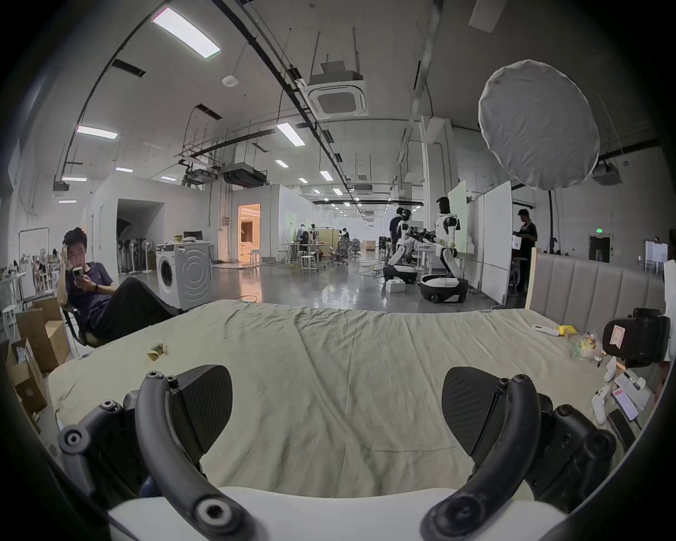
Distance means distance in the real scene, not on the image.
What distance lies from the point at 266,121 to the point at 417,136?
483.2 centimetres

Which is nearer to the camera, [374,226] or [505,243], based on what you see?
[505,243]

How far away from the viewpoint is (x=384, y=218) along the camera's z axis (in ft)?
23.602

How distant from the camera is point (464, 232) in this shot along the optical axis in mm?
3275

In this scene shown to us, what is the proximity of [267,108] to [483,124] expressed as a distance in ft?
18.260

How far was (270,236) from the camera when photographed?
7.034 m

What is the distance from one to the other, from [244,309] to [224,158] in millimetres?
7592

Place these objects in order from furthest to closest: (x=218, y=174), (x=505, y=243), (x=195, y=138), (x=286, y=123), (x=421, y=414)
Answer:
(x=218, y=174)
(x=195, y=138)
(x=286, y=123)
(x=505, y=243)
(x=421, y=414)

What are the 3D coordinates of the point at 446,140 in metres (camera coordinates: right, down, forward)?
(3.492, -4.237, 4.936)

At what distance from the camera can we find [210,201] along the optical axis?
6.347 m

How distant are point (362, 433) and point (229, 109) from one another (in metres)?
7.037

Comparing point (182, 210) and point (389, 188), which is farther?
point (389, 188)

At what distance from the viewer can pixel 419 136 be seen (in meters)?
5.376

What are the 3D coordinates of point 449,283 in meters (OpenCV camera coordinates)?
(1.578, 0.174, 2.575)

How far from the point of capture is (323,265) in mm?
6283

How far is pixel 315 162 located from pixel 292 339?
7.702 metres

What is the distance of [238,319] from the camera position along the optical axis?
0.845 metres

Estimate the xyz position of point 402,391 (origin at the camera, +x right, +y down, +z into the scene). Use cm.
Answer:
(15.8, 29.6, 42.3)

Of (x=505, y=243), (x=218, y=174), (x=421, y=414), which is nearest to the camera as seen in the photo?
(x=421, y=414)

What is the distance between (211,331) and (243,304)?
14.63 inches

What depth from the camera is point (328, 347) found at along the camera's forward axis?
65.5cm

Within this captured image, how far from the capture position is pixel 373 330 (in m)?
0.794

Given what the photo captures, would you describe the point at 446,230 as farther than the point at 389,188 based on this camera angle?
No
